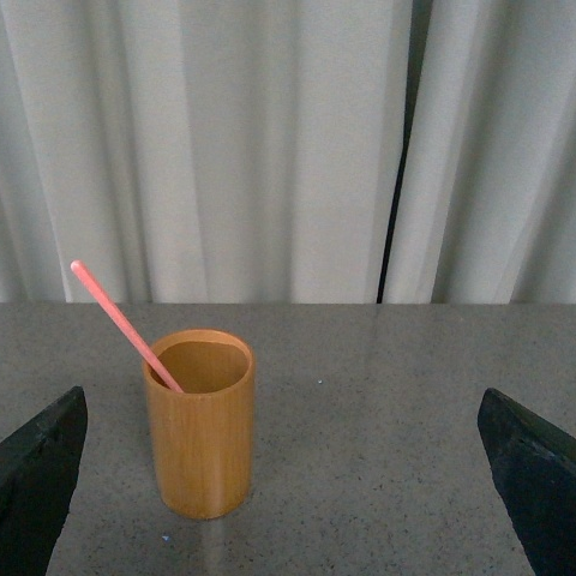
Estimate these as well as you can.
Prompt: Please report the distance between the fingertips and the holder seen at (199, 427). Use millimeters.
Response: 236 millimeters

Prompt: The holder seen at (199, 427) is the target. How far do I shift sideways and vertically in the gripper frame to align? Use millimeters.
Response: left 32 millimeters, then down 171 millimeters

